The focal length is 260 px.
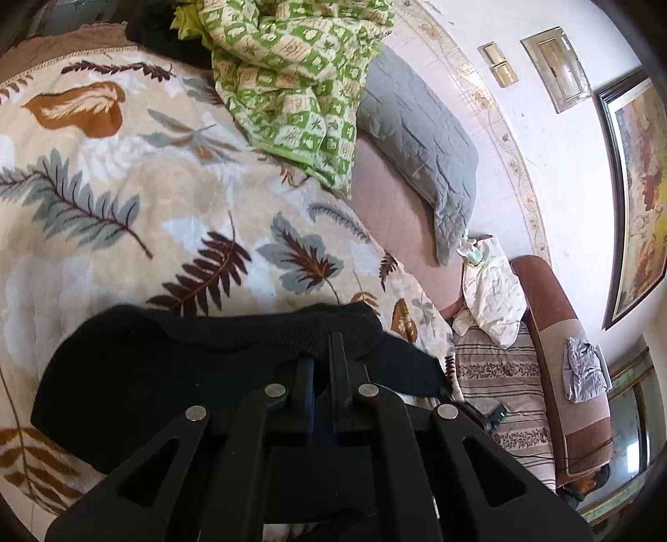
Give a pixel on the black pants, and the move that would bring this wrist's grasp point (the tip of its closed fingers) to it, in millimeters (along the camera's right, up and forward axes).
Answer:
(167, 366), offset (-113, -35, 26)

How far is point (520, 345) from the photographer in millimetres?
693

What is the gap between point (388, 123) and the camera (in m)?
0.496

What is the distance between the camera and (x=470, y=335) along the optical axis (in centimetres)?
79.3

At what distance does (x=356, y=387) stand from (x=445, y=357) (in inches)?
29.25

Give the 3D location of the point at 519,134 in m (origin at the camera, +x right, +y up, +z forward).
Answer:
(0.744, 0.515, 0.636)

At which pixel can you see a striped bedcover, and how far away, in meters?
(500,375), 0.637 meters

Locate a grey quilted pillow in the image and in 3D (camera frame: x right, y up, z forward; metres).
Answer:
[420, 145], at (0.233, 0.294, 0.511)

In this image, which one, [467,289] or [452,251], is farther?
[467,289]

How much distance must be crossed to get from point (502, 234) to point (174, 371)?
121.7cm

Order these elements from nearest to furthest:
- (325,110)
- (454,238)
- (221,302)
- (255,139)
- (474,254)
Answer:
(221,302), (255,139), (325,110), (454,238), (474,254)

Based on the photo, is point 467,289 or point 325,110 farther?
point 467,289

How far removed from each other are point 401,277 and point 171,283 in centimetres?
59.0

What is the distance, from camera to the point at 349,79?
0.434 metres

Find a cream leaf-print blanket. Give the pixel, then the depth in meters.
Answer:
(125, 208), 0.162 meters

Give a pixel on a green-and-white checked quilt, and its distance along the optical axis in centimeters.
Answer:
[292, 74], 33.6 centimeters

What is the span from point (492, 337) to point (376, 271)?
0.564 meters

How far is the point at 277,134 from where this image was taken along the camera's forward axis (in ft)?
1.237

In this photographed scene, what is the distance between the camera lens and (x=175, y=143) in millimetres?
251

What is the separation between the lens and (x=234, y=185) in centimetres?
28.5

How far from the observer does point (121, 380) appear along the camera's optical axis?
127 millimetres

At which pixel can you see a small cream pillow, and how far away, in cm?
(492, 292), 76.1 cm

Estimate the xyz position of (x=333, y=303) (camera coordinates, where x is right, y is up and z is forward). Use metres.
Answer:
(0.019, -0.045, 0.366)
